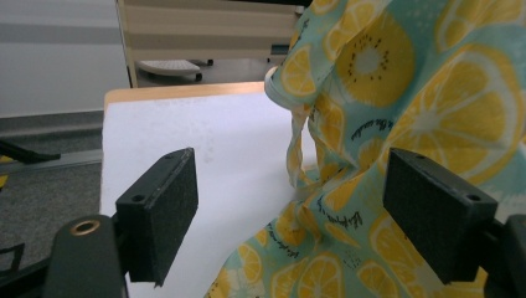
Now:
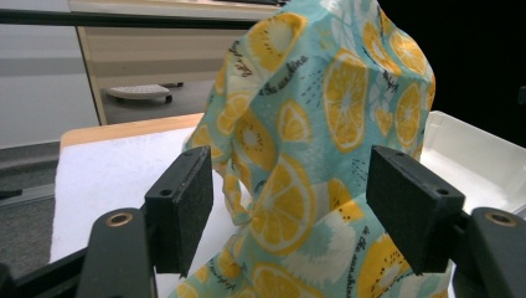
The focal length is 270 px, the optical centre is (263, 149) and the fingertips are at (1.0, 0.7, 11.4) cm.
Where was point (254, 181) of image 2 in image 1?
[352, 127]
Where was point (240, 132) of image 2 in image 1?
[351, 56]
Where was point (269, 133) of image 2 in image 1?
[414, 43]
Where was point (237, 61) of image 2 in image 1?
out of view
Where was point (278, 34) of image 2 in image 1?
out of view
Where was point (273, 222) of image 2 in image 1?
[429, 151]
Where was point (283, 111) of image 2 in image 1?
[457, 0]
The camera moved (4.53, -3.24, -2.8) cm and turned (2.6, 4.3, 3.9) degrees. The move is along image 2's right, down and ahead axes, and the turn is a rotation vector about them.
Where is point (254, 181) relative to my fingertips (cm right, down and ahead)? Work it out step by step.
In image 1: (352, 127)
Lens distortion: small
With the camera's turn undone = (352, 127) rotated by (-2.6, -4.3, -3.9) degrees = (329, 134)
Parallax in x = 329 - 254 = 75 px
Pixels from centre = 329 - 263 = 66 px
Depth = (focal length * move right - pixels from centre * move ahead) / parallax = (270 * 4.53 - 66 * (-2.8)) / 75 = (1223.1 - (-184.8)) / 75 = 1407.9 / 75 = 18.8 cm
Right of the camera = (x - centre x) * depth / focal length = (254 - 263) * 18.8 / 270 = -0.6 cm
Down from the camera = (y - centre y) * depth / focal length = (181 - 149) * 18.8 / 270 = 2.2 cm
From the fingertips = (right, down, depth) - fingertips = (-0.6, 2.2, 18.8) - (1.0, 0.7, 11.4) = (-1.6, 1.5, 7.4) cm
Between the fingers? no
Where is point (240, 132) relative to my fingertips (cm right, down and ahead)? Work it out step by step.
In image 1: (351, 56)
Lens distortion: small
With the camera's turn undone = (351, 56) rotated by (-2.6, -4.3, -3.9) degrees = (322, 66)
Parallax in x = 322 - 240 = 82 px
Pixels from centre = 322 - 263 = 59 px
Depth = (focal length * move right - pixels from centre * move ahead) / parallax = (270 * 4.53 - 59 * (-2.8)) / 82 = (1223.1 - (-165.2)) / 82 = 1388.3 / 82 = 16.9 cm
Right of the camera = (x - centre x) * depth / focal length = (240 - 263) * 16.9 / 270 = -1.4 cm
Down from the camera = (y - centre y) * depth / focal length = (132 - 149) * 16.9 / 270 = -1.1 cm
From the fingertips = (right, down, depth) - fingertips = (-1.4, -1.1, 16.9) - (1.0, 0.7, 11.4) = (-2.4, -1.8, 5.5) cm
Between the fingers? no
